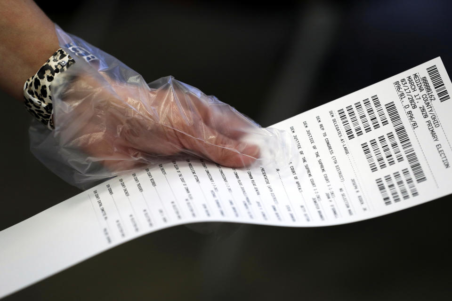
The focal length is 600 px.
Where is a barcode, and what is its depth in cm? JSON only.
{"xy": [405, 143], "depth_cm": 49.3}
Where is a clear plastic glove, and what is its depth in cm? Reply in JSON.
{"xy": [137, 122], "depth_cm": 49.7}
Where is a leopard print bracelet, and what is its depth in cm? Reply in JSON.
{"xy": [45, 80], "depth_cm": 49.8}
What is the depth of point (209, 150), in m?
0.497
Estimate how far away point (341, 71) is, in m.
0.627
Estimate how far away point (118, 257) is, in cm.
53.6
